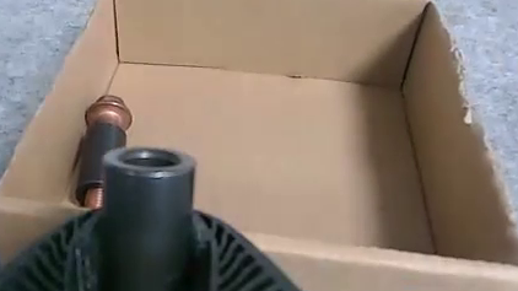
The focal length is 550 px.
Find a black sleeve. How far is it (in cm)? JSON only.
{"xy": [145, 240], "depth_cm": 11.2}
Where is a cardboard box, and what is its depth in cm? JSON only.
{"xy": [458, 154], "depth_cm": 20.0}
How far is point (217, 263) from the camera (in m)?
0.11
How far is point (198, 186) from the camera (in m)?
0.23
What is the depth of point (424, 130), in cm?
23.8
